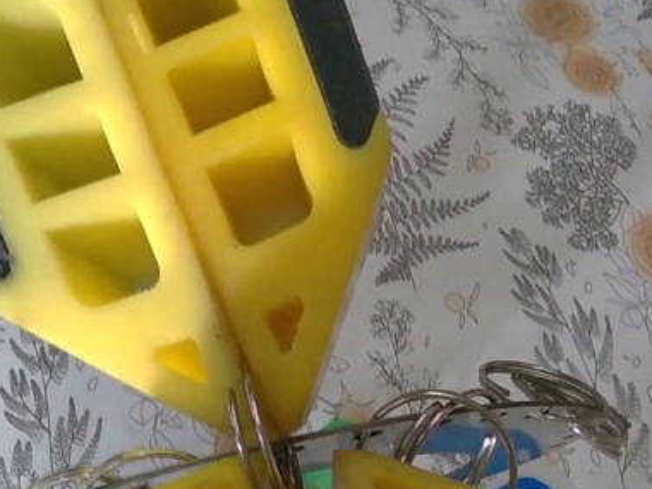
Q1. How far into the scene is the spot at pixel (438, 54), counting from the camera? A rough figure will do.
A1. Around 35 cm

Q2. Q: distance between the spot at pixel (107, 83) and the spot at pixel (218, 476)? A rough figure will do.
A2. Around 5 cm

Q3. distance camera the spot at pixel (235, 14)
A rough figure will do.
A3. Around 7 cm

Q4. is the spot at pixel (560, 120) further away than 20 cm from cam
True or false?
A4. True

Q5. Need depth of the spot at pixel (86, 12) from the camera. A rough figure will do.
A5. Around 7 cm

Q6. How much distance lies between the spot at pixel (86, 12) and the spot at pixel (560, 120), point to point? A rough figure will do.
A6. Around 30 cm

